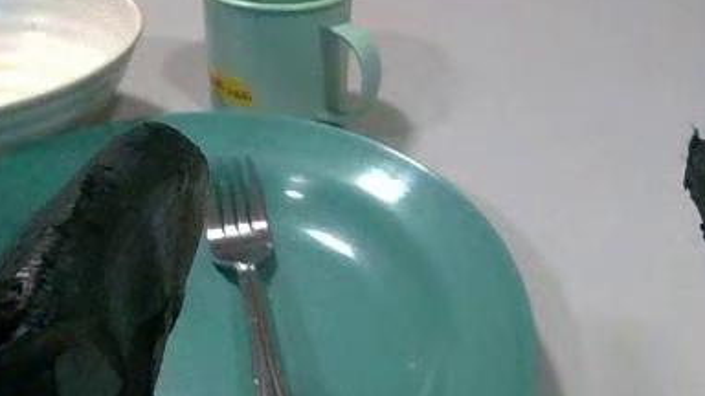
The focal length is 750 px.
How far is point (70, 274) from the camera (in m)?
0.068
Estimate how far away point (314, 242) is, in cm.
29.6
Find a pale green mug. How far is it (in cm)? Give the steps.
Pixel: (281, 33)
Endpoints: (208, 46), (363, 31)
Size in the image = √((363 − 208)² + (46 − 31)²) = 156 px
Real size ≈ 7.5 cm
Distance = focal length × real size / size in the image = 750 × 7.5 / 156 = 36.1 cm
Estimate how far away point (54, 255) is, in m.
0.068
